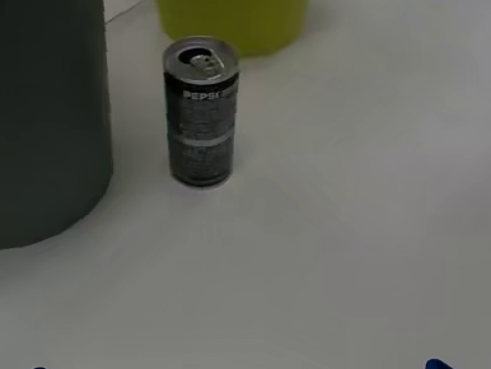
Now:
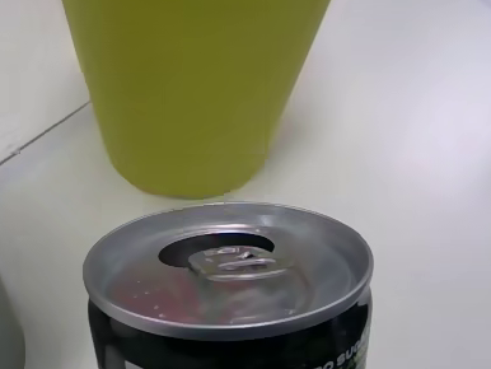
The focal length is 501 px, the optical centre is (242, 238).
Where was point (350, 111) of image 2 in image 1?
[367, 3]
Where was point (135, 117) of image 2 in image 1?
out of view
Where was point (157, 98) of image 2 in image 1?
out of view
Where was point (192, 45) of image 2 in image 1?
out of view
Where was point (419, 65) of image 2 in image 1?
out of view
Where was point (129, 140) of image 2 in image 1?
out of view
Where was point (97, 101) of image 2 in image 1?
out of view
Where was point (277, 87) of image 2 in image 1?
out of view
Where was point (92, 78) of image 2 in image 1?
out of view
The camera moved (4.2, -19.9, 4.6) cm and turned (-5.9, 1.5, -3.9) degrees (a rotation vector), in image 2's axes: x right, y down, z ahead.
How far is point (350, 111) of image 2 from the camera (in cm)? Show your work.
In image 1: (367, 3)
Lens distortion: small
With the camera's turn undone = (367, 3) rotated by (5.9, -1.5, 3.9) degrees = (378, -52)
Disparity in y = -52 − 111 = -163 px
Pixels from centre = -52 − 238 = -290 px
Depth = (focal length × move down − pixels from centre × move ahead) ÷ disparity = (501 × (-19.9) − (-290) × 4.6) ÷ (-163) = (-9969.9 − (-1334)) ÷ (-163) = -8635.9 ÷ (-163) = 53.0 cm
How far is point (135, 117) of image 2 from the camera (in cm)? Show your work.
In image 1: out of view, so can't triangulate
Estimated depth ≈ 35.6 cm
